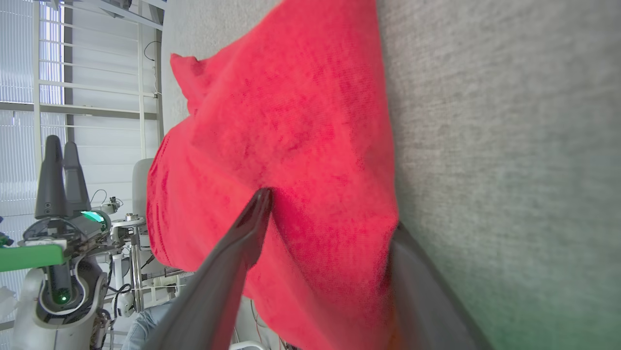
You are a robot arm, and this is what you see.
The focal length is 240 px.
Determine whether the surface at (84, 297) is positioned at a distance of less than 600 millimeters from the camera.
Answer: yes
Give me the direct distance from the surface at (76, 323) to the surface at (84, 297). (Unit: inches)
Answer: Around 1.0 inches, point to point.
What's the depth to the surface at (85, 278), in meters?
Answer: It's roughly 0.251 meters from the lens.
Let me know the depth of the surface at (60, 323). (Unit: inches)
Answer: The camera is 9.0 inches from the surface at (60, 323).
